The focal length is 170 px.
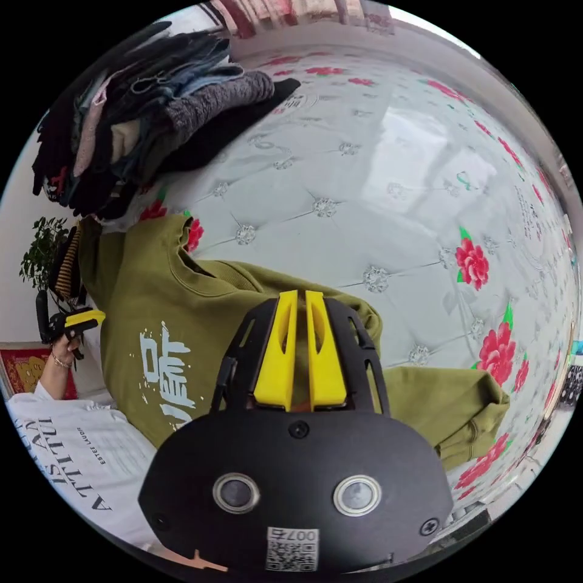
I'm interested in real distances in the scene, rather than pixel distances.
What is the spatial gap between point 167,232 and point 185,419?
365 mm

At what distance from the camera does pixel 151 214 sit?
31.8 centimetres

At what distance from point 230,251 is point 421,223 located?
11.77 inches

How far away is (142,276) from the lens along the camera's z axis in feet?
0.902

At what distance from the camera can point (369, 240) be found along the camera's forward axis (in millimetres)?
212

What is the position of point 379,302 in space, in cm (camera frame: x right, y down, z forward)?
(11.3, 0.7, 20.4)

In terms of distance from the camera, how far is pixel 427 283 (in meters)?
0.191

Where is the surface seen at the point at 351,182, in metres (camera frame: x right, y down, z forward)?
(0.093, -0.178, 0.223)

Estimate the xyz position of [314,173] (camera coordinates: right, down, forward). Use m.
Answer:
(0.037, -0.201, 0.237)

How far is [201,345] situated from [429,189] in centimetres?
44.9

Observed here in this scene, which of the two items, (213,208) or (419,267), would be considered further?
(213,208)

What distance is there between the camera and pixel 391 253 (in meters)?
0.205

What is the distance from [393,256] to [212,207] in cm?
31.5

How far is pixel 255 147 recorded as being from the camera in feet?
0.884

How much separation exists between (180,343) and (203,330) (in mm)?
61

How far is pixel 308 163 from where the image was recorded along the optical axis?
0.790 feet

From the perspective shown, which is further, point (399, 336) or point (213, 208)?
point (213, 208)

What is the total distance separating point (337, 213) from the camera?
0.224 m

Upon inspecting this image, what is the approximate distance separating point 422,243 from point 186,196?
455 mm

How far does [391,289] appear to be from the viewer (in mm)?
202
